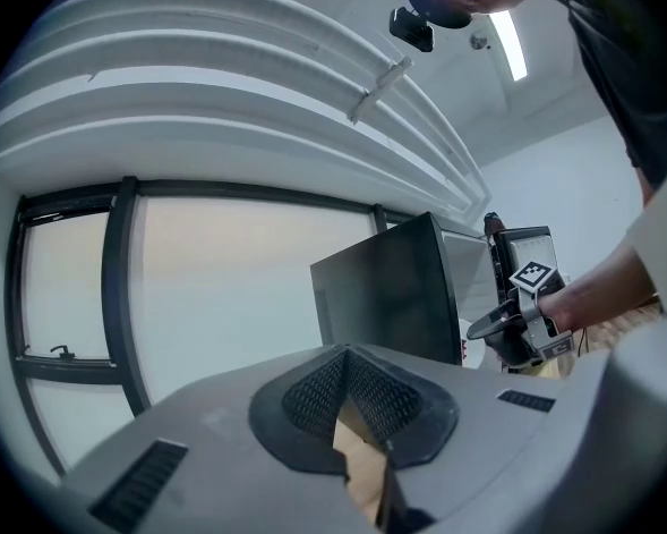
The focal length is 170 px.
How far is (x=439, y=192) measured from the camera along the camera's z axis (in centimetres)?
157.4

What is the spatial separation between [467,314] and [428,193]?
150.2 cm

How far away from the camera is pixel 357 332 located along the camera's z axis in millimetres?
312

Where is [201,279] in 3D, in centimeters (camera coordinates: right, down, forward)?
(-61.8, 6.2, 69.1)

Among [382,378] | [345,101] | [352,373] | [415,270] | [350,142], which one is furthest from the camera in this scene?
[350,142]

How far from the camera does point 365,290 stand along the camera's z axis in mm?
286

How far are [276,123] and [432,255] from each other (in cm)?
96.0

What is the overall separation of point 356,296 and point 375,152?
1.110 meters

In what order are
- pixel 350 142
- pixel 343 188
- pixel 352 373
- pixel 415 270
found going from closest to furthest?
pixel 352 373 → pixel 415 270 → pixel 350 142 → pixel 343 188

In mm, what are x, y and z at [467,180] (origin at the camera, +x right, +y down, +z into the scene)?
(1506, -970, 1489)

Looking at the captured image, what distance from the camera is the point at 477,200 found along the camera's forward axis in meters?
1.915

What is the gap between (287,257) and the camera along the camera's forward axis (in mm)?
936

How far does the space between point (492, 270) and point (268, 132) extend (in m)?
1.063

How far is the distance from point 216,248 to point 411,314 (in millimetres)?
880

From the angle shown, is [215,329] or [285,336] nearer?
[215,329]

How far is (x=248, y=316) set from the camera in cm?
77.1

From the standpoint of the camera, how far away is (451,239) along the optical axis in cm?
22.5

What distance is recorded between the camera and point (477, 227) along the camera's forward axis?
6.937ft

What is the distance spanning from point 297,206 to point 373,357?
3.491 ft

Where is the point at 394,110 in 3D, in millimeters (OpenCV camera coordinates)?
(326, -854, 694)

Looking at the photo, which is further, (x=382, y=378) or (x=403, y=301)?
(x=403, y=301)

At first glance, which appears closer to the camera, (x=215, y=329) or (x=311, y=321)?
(x=215, y=329)

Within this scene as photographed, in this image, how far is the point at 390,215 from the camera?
145.2 cm
